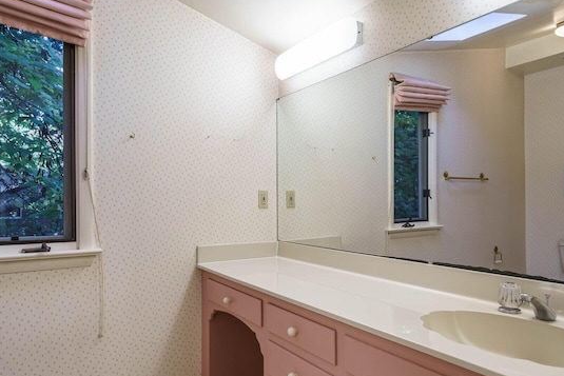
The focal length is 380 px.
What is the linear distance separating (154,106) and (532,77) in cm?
164

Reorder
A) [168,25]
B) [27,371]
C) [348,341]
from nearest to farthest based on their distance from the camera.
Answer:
[348,341]
[27,371]
[168,25]

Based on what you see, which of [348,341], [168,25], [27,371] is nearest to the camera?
[348,341]

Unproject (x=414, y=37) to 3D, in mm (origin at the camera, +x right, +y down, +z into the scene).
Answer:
(542, -614, 1546)

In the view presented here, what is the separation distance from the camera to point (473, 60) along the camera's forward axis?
4.62ft

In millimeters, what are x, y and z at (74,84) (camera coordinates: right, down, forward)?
(-965, -479, 1779)

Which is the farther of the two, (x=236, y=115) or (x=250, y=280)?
(x=236, y=115)

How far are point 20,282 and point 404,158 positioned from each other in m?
1.72

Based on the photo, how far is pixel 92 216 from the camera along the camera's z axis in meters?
1.77

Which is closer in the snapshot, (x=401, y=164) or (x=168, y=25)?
(x=401, y=164)

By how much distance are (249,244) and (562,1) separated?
5.75 ft

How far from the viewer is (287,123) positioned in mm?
2325

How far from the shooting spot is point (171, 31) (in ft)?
6.56

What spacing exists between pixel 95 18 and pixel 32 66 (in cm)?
36

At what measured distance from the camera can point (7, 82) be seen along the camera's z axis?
1.67 m

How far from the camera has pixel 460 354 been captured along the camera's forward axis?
82 centimetres

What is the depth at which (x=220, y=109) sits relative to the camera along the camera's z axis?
7.06 ft

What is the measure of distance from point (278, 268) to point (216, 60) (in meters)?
1.20

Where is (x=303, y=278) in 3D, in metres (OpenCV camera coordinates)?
(0.10, 0.41, 1.71)

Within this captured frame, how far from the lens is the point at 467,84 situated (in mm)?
1435

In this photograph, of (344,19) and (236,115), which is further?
(236,115)

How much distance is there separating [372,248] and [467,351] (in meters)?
0.90

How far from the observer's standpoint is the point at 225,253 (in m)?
2.15
